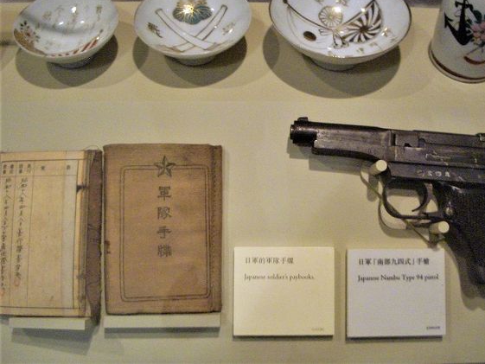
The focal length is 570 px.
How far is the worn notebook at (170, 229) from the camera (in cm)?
45.3
